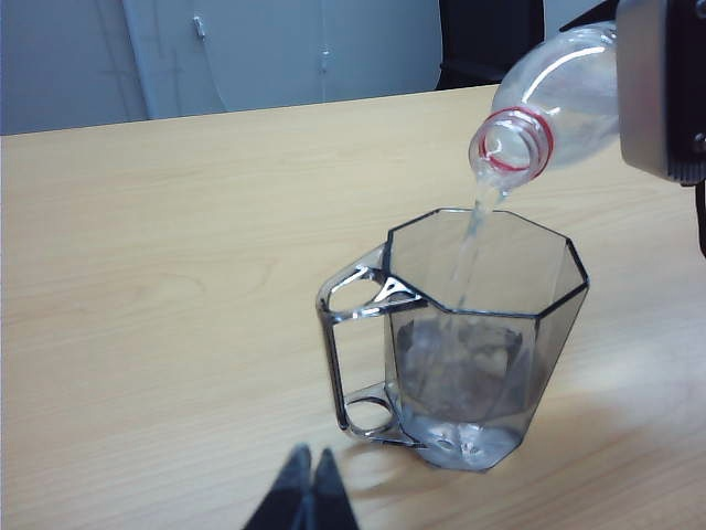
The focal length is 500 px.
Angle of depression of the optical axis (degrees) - 35°
